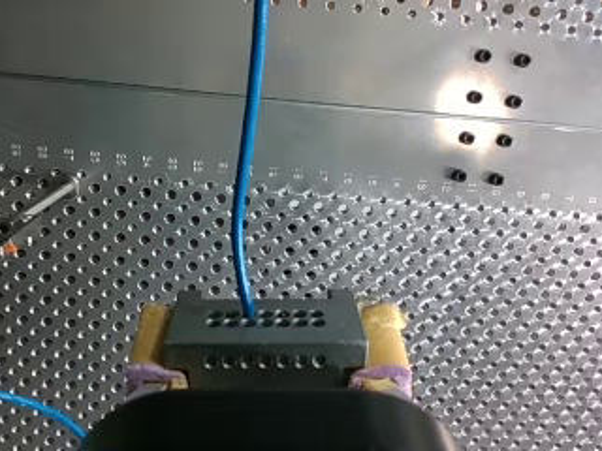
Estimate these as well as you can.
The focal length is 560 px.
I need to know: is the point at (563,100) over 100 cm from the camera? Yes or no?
no
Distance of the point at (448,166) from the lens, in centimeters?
46.0 cm
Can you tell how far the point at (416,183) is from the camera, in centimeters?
46.2 cm
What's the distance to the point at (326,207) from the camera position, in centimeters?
46.1 cm
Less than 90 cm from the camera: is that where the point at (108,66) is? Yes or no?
yes
